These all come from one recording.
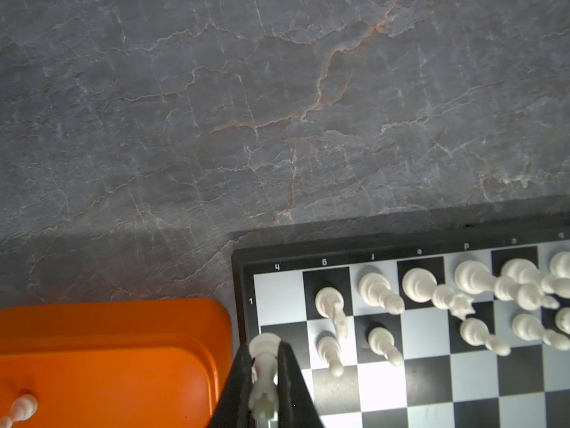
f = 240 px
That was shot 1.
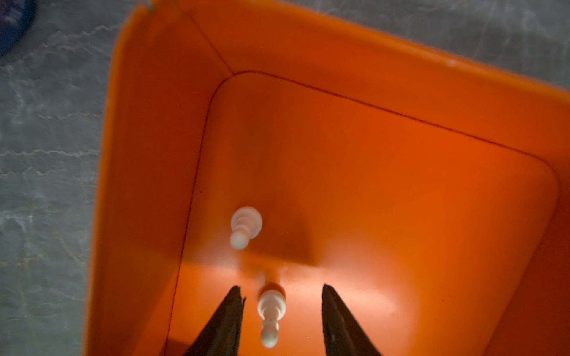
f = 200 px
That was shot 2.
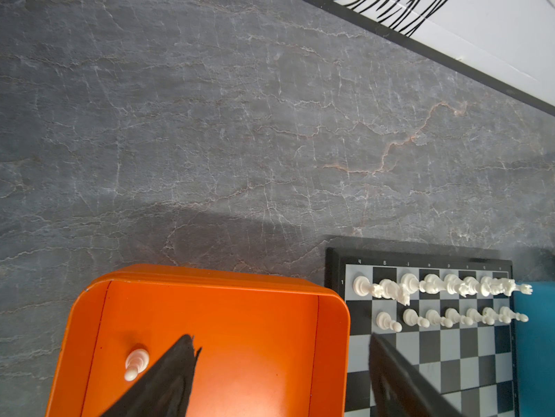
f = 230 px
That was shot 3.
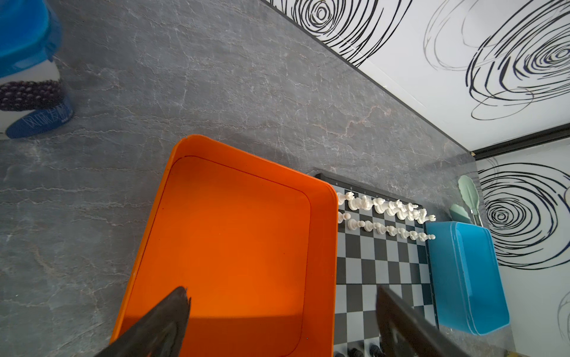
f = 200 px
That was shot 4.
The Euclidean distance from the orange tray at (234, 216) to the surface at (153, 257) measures 3.3 inches.
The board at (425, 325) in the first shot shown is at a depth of 6.6 inches.
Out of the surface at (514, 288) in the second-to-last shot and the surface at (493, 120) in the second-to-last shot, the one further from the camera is the surface at (493, 120) in the second-to-last shot.
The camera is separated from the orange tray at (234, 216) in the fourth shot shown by 9.0 inches.
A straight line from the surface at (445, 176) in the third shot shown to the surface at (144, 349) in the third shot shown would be 15.0 inches long.
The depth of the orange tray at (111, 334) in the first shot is 4.7 inches.
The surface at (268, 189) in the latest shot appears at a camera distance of 10.2 inches.
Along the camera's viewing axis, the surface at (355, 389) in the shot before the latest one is 8.7 inches out.
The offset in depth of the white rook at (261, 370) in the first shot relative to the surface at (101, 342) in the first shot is -1.1 inches.
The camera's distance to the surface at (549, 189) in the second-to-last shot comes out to 14.9 inches.
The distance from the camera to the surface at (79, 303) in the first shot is 6.4 inches.
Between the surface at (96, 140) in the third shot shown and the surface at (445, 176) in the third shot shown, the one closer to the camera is the surface at (96, 140) in the third shot shown.
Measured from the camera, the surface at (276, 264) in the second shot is 4.3 inches away.
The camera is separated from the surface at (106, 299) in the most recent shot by 6.5 inches.
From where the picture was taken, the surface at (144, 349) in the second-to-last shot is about 7.2 inches away.
